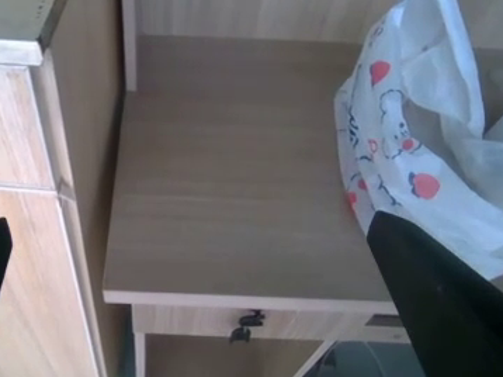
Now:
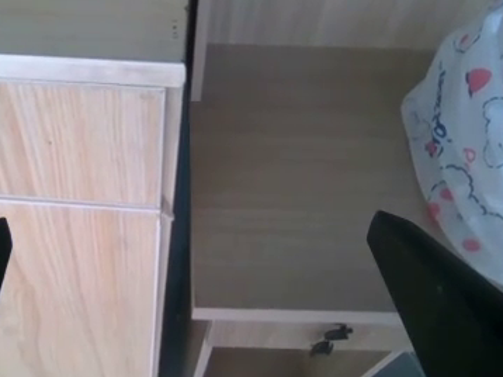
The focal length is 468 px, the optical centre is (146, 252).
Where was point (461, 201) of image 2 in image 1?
[373, 191]
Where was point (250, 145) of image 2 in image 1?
[180, 135]
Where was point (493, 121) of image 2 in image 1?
[389, 113]
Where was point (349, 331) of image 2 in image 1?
[262, 317]
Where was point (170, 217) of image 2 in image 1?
[72, 199]
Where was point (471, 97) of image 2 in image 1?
[373, 89]
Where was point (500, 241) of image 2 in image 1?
hidden
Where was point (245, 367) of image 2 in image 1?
[201, 360]
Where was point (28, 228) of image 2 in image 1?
out of view
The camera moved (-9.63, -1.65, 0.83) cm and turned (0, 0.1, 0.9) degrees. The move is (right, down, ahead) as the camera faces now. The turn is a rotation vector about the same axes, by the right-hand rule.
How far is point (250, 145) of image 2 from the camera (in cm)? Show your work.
Same point in image 1: (180, 135)
Lens distortion: small
Without the rotation = (180, 135) rotated by (0, -0.1, -0.9) degrees = (177, 135)
Parallax in x = 177 - 250 = -73 px
Pixels from centre = 177 - 146 = 31 px
Depth = (focal length · move right - pixels from centre · move ahead) / parallax = (468 · (-9.63) - 31 · 0.83) / (-73) = (-4506.84 - 25.73) / (-73) = -4532.57 / (-73) = 62.1 cm
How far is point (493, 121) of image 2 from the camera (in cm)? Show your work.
Same point in image 1: (389, 113)
Lens distortion: small
Without the rotation = (389, 113) rotated by (0, -0.1, -0.9) degrees = (386, 109)
Parallax in x = 386 - 493 = -107 px
Pixels from centre = 386 - 146 = 240 px
Depth = (focal length · move right - pixels from centre · move ahead) / parallax = (468 · (-9.63) - 240 · 0.83) / (-107) = (-4506.84 - 199.2) / (-107) = -4706.04 / (-107) = 44.0 cm
